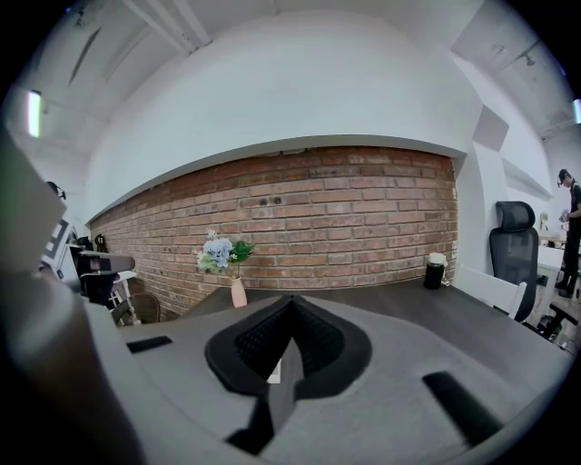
Looking through the camera, point 253,142 is about 19.5 inches away.
A straight line from point 246,158 to point 269,231 would be 15.6 inches long.
Between point 246,158 and point 183,273, the lens is nearest to point 246,158.
Straight-line distance, point 231,232 to point 323,239: 18.5 inches.
The z-distance from the camera to point 231,232 is 26.8 inches.
Judging by eye, point 204,189 is 27.2 inches from the camera.
Seen from the camera, point 269,231 lies at a depth of 25.7 inches.
